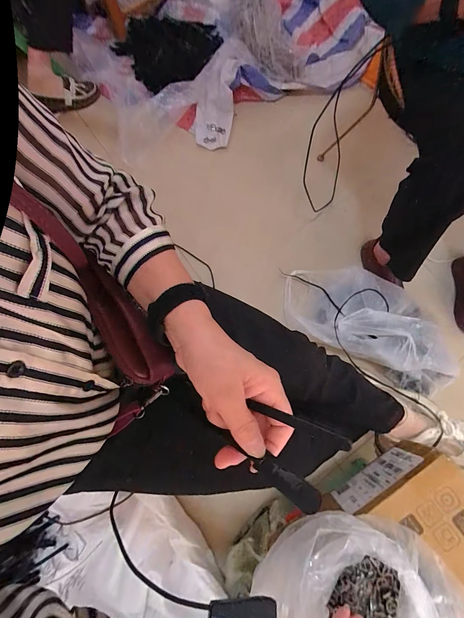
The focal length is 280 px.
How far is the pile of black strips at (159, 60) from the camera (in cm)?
97.0
